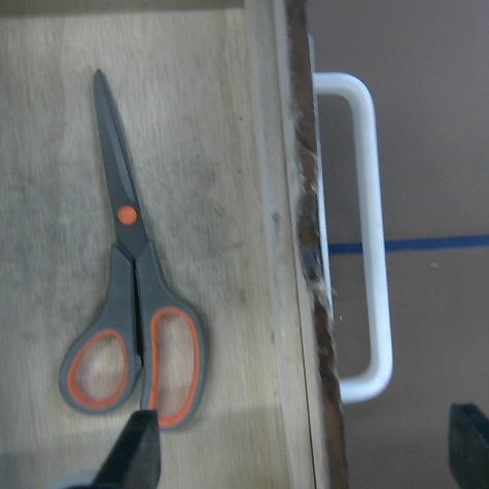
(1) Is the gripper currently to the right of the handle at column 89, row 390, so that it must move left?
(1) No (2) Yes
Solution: 2
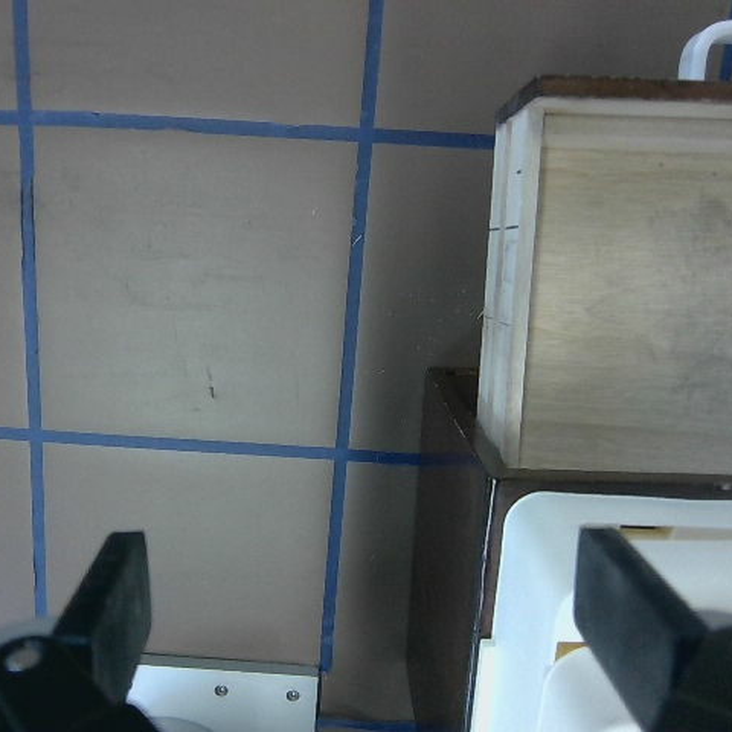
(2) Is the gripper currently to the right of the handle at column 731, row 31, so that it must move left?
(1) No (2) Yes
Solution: 1
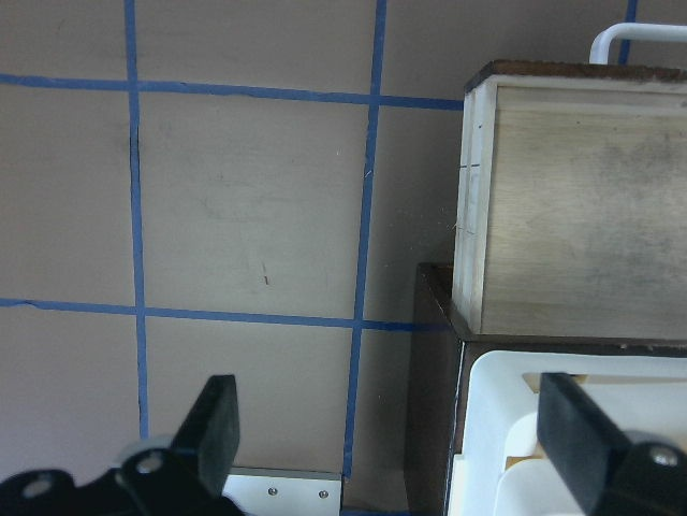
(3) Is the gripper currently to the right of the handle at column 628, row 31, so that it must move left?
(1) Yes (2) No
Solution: 2
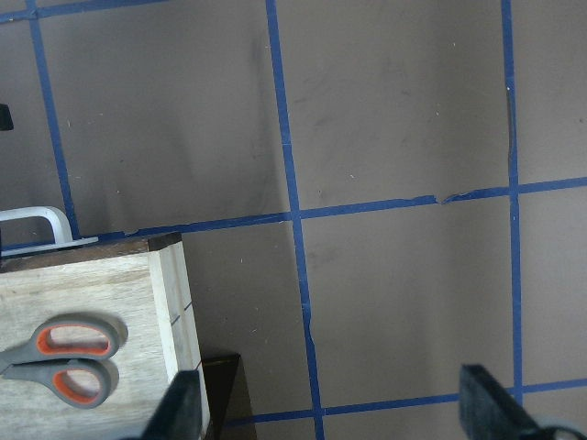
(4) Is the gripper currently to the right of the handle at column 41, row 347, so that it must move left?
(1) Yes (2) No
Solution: 1
